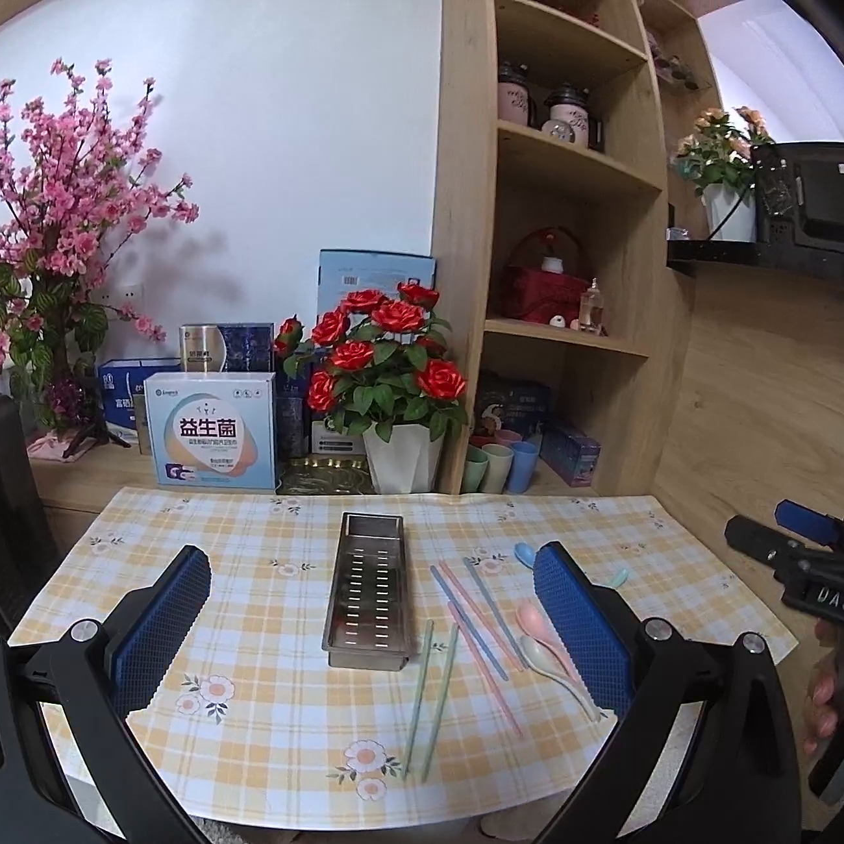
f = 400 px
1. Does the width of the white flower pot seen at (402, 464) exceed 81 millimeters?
yes
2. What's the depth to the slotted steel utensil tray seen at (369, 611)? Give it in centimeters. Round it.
49 centimeters
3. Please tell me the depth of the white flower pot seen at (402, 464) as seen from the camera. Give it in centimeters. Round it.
74 centimeters
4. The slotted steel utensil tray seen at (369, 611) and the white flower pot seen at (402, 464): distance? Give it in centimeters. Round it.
31 centimeters
